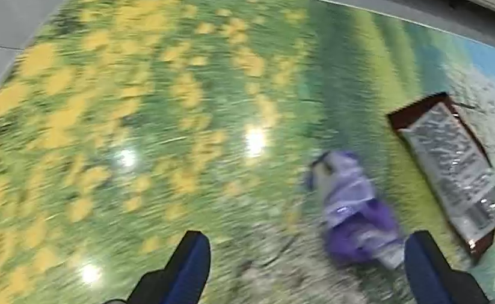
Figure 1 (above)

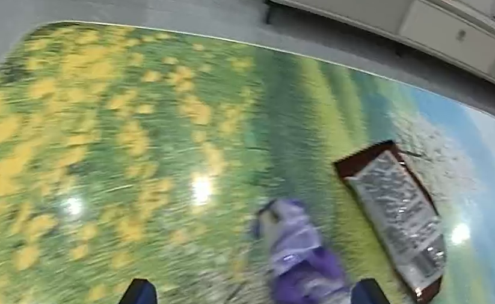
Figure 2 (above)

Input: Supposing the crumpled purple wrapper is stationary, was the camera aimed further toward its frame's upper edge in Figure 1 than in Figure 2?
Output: no
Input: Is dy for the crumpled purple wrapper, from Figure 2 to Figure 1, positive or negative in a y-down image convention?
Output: negative
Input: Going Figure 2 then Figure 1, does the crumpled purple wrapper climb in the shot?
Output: yes
